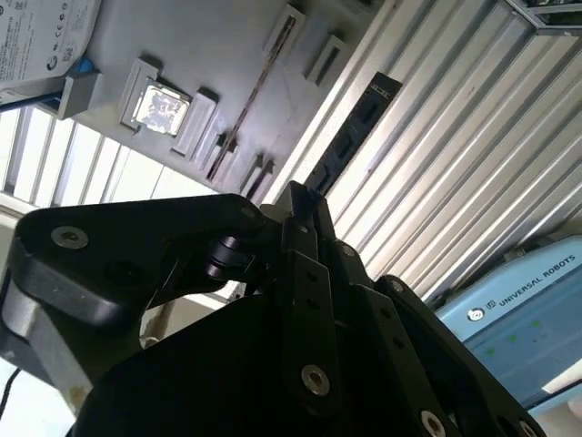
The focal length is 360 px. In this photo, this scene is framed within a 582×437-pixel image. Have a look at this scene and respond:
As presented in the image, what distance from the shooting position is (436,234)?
0.355 metres

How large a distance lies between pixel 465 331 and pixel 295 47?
0.324 m

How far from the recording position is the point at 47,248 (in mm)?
67

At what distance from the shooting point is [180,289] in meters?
0.099

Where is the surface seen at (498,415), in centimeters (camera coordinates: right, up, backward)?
(4.5, -4.2, -7.6)

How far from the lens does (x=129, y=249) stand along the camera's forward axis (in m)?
0.077

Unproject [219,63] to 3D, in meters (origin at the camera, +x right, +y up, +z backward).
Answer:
(-0.053, 0.116, -0.270)

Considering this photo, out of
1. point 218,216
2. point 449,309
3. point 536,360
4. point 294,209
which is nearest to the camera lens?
point 218,216

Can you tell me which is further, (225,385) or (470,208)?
(470,208)

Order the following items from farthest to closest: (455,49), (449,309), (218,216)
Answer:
(449,309)
(455,49)
(218,216)

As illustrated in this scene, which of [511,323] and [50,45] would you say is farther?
[511,323]

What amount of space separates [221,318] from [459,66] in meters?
0.288

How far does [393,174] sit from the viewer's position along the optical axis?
1.062 ft

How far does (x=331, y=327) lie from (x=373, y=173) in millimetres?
262

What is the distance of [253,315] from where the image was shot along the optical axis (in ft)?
0.268

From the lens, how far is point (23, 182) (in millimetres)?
322

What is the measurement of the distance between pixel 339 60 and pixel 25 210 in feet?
1.031

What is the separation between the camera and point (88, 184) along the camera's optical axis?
0.323 m

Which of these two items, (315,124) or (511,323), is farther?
(511,323)

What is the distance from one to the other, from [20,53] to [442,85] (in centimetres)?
28.6

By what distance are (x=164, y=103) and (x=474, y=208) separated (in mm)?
291

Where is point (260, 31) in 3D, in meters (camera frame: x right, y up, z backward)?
(-0.022, 0.135, -0.259)

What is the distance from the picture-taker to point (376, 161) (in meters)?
0.318
